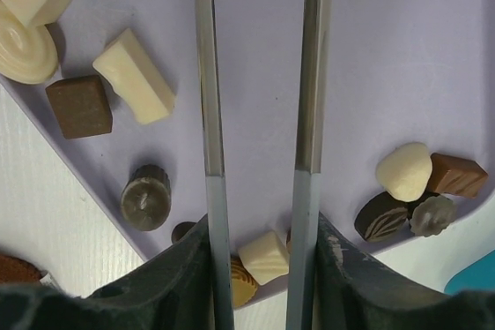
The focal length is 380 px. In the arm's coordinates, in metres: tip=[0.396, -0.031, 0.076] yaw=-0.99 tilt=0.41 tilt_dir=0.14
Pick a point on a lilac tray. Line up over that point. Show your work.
Lilac tray: pixel (417, 63)
Spot straight below the gripper: (244, 144)
Gap right in the image ≈ 0.091 m
Gap up in the image ≈ 0.038 m
Image right, in the arm's axes = (cos(yaw), sin(yaw)) = (cos(-0.99), sin(-0.99)) = (0.549, -0.836)
Image up, in the arm's axes = (-sin(yaw), cos(yaw)) = (0.836, 0.549)
Move = gap right · image right + gap up · image up = 0.091 · (0.549, -0.836) + 0.038 · (0.836, 0.549) = (0.082, -0.055) m
Target = tip + move = (0.396, -0.031) + (0.082, -0.055) = (0.478, -0.086) m
Distance to move = √(0.082² + (-0.055)²) = 0.099 m
Lined up already (within 0.02 m)? 0.099 ≥ 0.02, so no
